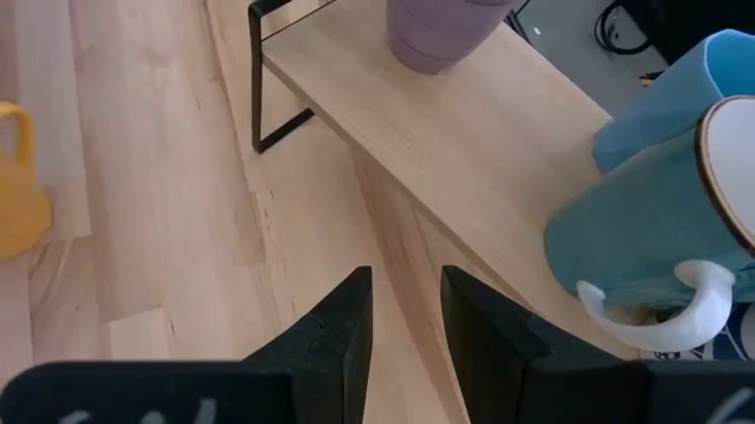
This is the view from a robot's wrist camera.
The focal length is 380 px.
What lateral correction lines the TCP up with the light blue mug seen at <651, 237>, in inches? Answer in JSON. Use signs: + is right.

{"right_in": 5.1}

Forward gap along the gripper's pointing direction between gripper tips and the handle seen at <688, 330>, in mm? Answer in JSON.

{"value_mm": 42}

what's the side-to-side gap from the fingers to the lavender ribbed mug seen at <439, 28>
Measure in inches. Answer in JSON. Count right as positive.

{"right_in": 1.3}

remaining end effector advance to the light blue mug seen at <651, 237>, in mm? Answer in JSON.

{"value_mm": 80}

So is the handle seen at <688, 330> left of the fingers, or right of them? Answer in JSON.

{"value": "right"}

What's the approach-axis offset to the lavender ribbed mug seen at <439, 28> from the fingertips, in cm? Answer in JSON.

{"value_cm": 19.3}

